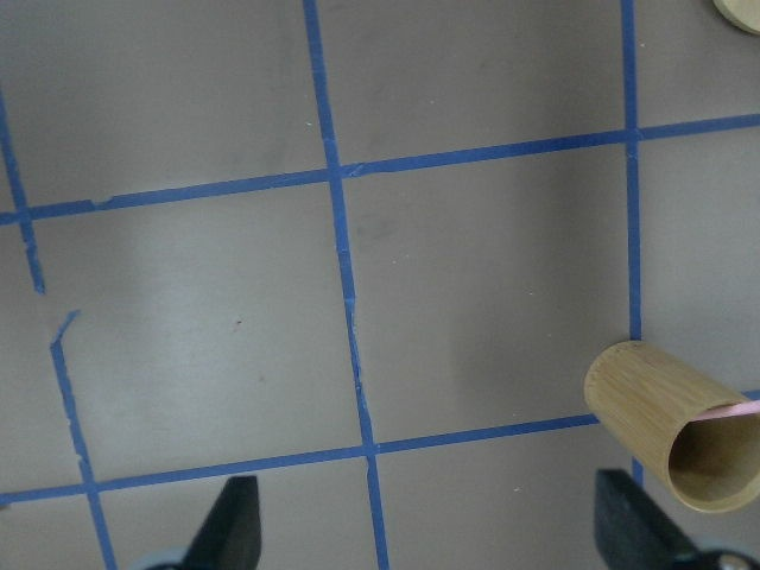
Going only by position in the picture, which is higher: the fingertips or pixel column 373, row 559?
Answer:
the fingertips
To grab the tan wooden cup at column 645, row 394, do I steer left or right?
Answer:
right
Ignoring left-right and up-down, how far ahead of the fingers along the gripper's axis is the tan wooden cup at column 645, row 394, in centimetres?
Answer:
23.3
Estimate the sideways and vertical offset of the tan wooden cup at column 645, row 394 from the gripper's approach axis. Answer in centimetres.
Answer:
right 17.6, down 4.7
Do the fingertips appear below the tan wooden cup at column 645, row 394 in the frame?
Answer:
yes
